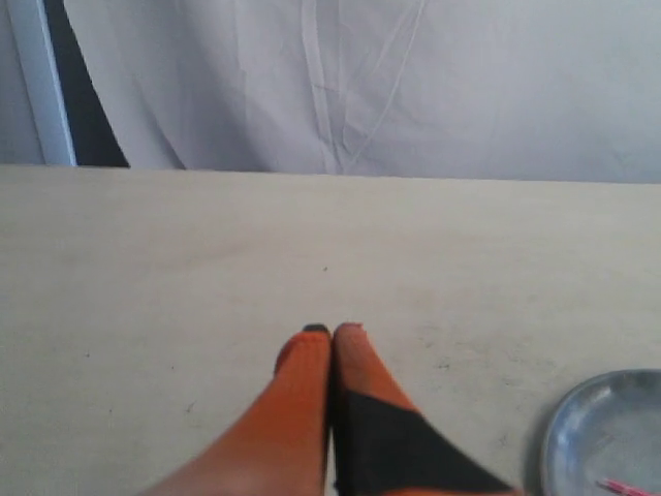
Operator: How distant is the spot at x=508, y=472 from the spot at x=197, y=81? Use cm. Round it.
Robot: Estimated: 64 centimeters.
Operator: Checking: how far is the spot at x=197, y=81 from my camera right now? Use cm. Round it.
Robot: I'd estimate 76 centimeters.
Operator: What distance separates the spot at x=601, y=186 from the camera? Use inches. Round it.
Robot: Approximately 30 inches.
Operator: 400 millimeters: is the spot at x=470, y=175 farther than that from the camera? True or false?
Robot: true
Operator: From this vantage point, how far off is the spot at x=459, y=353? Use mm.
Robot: I'd say 422 millimeters.
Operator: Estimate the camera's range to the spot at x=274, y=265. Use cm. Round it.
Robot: I'd say 51 centimeters.
